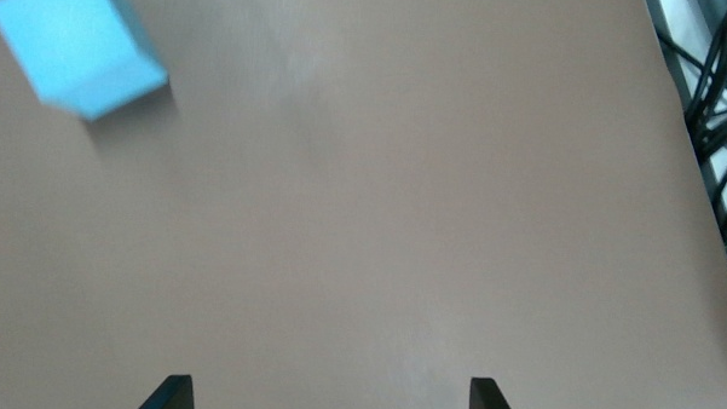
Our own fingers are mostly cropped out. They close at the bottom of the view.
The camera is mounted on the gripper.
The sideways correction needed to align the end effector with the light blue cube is 15.1cm to the left.
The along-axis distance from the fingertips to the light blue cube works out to 11.2cm.
